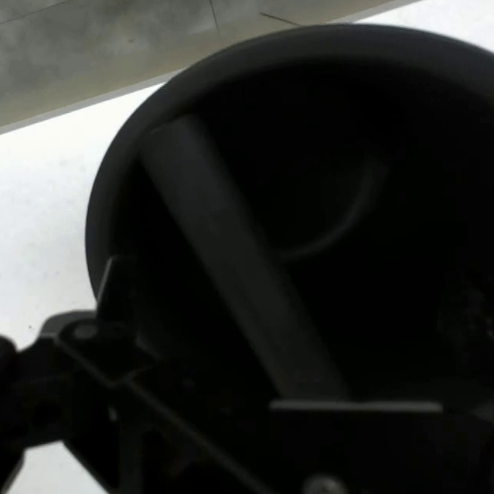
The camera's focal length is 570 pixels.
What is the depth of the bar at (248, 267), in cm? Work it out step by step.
Actual span ~ 2.4 cm
Edge pixels: (215, 286), (271, 254)
Span in the image = sqrt((271 - 215)**2 + (286 - 254)**2) = 64 px
Depth = focal length * actual span / span in the image = 570 * 2.4 / 64 = 21.4 cm
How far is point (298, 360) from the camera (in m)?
0.21
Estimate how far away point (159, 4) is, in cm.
112.9
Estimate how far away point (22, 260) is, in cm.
37.5
